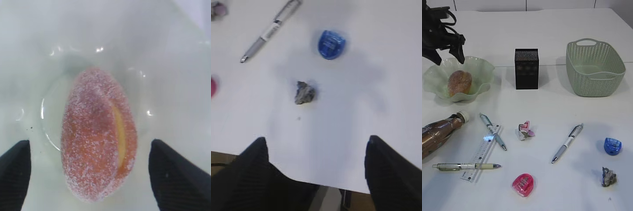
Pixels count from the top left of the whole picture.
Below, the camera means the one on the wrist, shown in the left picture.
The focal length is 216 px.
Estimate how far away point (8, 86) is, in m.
0.193
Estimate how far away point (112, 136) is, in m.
0.166
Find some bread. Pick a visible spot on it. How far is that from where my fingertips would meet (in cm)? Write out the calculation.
Where the fingertips would meet: pixel (90, 155), depth ≈ 12.0 cm
Bread: pixel (97, 131), depth ≈ 16.3 cm
Forward = object depth - fingertip depth = 16.3 - 12.0 = 4.3 cm
Right of the fingertips ≈ 0.6 cm
Down from the fingertips ≈ -0.7 cm
Distance = sqrt(forward^2 + right^2 + down^2) = sqrt(4.3^2 + 0.6^2 + (-0.7)^2) = 4.4 cm
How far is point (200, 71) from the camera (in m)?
0.190
